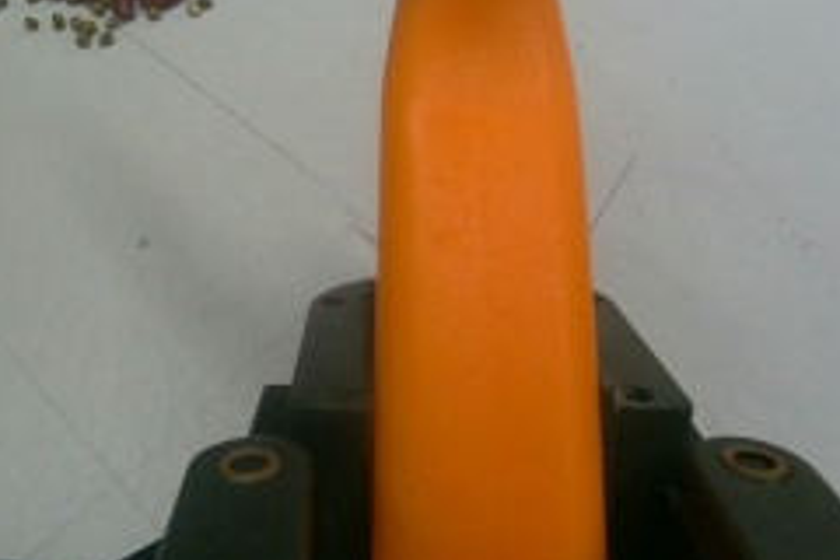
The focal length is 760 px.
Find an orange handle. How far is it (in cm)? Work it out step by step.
Position in the image: (488, 488)
Edge pixels: (379, 300), (589, 300)
Apparent size = 589 - 379 = 210 px
Actual size ≈ 2.1 cm
Depth = focal length · actual size / apparent size = 760 · 2.1 / 210 = 7.6 cm
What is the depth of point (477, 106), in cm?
8.2
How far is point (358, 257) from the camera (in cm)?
20.5
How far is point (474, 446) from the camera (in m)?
0.072
